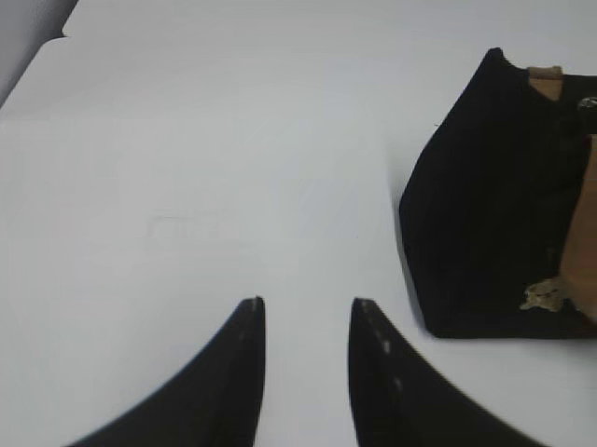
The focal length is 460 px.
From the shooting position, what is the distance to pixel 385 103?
2.024 ft

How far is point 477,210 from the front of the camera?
34.1cm

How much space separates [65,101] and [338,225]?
0.400m

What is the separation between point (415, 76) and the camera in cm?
66.1

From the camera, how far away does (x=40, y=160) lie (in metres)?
0.525

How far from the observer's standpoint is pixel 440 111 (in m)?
0.607

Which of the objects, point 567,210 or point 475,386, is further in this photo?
point 475,386

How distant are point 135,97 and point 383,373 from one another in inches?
23.73

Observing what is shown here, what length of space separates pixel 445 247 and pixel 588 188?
0.374ft

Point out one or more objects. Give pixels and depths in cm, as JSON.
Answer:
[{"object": "bag", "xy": [485, 214], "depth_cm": 33.1}]

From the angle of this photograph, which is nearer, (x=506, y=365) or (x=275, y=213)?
(x=506, y=365)

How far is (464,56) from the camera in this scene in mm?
701

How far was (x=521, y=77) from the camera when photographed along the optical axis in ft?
1.069

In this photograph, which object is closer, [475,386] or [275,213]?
[475,386]

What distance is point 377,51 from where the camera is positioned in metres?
0.706

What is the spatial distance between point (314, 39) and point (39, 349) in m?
0.568

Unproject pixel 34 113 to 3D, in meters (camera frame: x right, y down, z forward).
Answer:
(-0.332, -0.120, 0.584)

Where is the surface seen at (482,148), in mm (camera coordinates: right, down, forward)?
(139, -45, 349)
